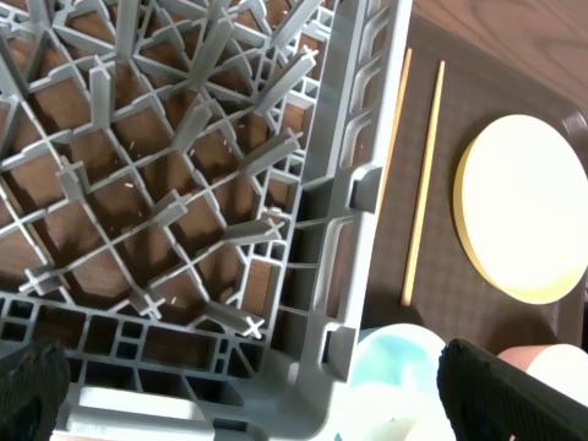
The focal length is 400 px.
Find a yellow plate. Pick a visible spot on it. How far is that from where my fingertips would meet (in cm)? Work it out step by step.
Where the fingertips would meet: at (243, 362), depth ~ 9.5 cm
Yellow plate: at (521, 197), depth ~ 40.7 cm
Forward = object depth - fingertip depth = 40.7 - 9.5 = 31.2 cm
Right of the fingertips ~ 28.3 cm
Down from the fingertips ~ -5.8 cm
Straight-line distance = sqrt(forward**2 + right**2 + down**2) = sqrt(31.2**2 + 28.3**2 + (-5.8)**2) = 42.5 cm
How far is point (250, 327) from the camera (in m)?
0.20
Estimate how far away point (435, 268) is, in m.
0.36
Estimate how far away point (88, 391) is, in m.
0.20
